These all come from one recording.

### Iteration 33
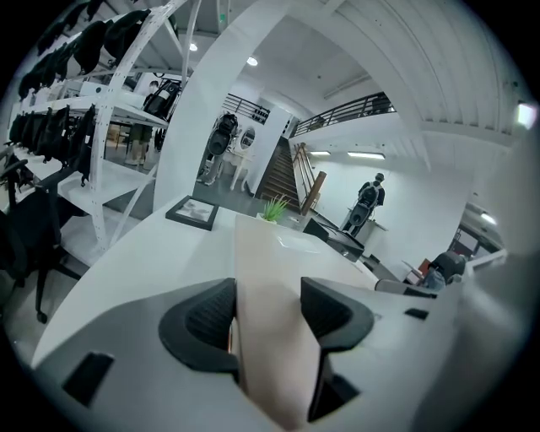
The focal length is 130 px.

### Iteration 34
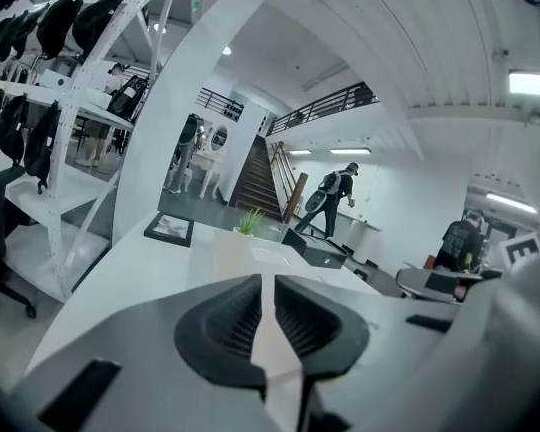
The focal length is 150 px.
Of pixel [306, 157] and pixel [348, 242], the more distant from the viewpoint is pixel [306, 157].
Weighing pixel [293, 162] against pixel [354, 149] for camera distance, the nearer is pixel [354, 149].
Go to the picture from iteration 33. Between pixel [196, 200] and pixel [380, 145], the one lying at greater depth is pixel [380, 145].
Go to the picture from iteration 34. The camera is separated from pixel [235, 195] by 10.0 feet.
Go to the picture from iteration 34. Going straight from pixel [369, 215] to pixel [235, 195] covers 9.8 feet.
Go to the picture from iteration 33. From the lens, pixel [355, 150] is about 10.9 feet away.
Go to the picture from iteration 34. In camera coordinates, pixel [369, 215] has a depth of 10.0 feet.
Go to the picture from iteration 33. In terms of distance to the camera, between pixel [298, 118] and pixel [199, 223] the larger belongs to pixel [298, 118].
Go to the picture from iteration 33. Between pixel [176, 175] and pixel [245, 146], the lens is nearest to pixel [176, 175].
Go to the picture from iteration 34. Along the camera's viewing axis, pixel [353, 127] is 8.9 feet out.
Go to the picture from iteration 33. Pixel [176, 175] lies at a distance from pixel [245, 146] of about 9.5 feet.
